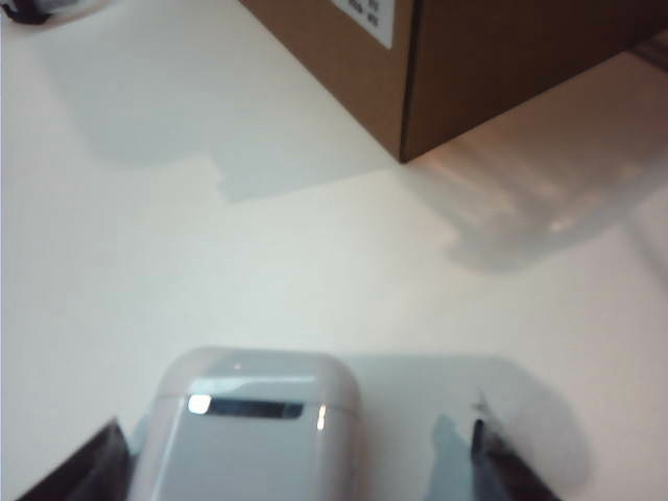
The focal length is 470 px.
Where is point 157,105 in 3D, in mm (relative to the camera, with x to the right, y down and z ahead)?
(-72, -57, 186)

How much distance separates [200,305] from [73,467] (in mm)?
61

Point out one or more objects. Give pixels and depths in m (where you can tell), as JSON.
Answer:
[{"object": "table", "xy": [210, 262], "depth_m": 0.146}, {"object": "white earphone case", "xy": [252, 428]}]

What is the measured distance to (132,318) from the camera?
0.136m

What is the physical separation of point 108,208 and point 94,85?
68mm

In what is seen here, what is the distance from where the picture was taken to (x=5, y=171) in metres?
0.170

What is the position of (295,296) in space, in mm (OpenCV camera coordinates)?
(-14, 13, 137)

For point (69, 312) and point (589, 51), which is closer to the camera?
point (69, 312)

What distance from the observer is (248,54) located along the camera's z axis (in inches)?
7.92

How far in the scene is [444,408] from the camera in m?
0.118

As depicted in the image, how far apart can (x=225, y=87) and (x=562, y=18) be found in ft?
0.403

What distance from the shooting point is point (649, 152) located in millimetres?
162

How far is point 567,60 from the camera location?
17.2 centimetres

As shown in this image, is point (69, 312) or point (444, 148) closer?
point (69, 312)

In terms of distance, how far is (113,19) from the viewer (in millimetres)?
220

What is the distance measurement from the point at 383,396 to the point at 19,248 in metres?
0.124

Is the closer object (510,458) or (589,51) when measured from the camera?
(510,458)

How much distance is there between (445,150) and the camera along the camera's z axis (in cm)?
16.7
